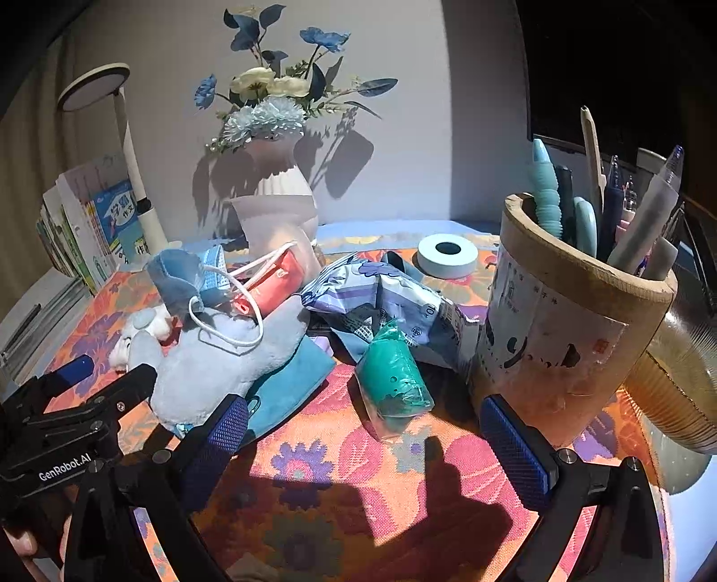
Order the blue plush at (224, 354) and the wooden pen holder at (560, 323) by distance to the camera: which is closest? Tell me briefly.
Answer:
It's the wooden pen holder.
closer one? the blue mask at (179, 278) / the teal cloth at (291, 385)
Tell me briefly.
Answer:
The blue mask, I think.
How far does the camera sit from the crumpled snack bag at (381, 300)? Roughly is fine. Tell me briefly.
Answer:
Roughly 18cm from the viewpoint.
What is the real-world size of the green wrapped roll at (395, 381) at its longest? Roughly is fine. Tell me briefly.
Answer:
It's 5cm long.
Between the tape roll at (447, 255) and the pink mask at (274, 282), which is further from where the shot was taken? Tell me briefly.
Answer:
That's the tape roll.
